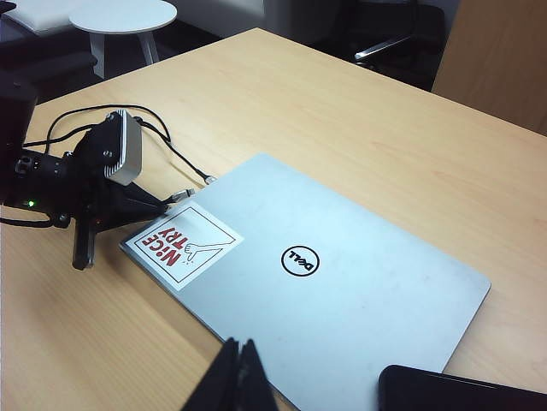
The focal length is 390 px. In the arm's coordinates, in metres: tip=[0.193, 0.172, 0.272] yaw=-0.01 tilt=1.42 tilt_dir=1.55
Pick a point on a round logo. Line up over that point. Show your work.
Round logo: pixel (299, 259)
Spot straight below the gripper: below the picture
Gap right in the picture: about 0.044 m
Gap up in the picture: about 0.226 m
Picture right, in the arm's axes = (cos(yaw), sin(yaw)) = (cos(-0.01), sin(-0.01)) = (1.000, -0.010)
Picture up, in the arm's axes = (-sin(yaw), cos(yaw)) = (0.010, 1.000)
Move = gap right * picture right + gap up * picture up = 0.044 * (1.000, -0.010) + 0.226 * (0.010, 1.000) = (0.046, 0.226) m
Goal = tip + move = (0.193, 0.172) + (0.046, 0.226) = (0.239, 0.398) m
Length of the move = sqrt(0.046^2 + 0.226^2) = 0.231 m
Already lined up (within 0.02 m)? 0.231 >= 0.02, so no
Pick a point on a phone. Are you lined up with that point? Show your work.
Phone: pixel (407, 389)
Spot straight below the gripper: below the picture
Gap right in the picture: about 0.125 m
Gap up in the picture: about 0.093 m
Picture right, in the arm's axes = (cos(yaw), sin(yaw)) = (cos(-0.01), sin(-0.01)) = (1.000, -0.010)
Picture up, in the arm's axes = (-sin(yaw), cos(yaw)) = (0.010, 1.000)
Move = gap right * picture right + gap up * picture up = 0.125 * (1.000, -0.010) + 0.093 * (0.010, 1.000) = (0.126, 0.092) m
Goal = tip + move = (0.193, 0.172) + (0.126, 0.092) = (0.319, 0.264) m
Length of the move = sqrt(0.126^2 + 0.092^2) = 0.156 m
Lined up (within 0.02 m)? 0.156 >= 0.02, so no
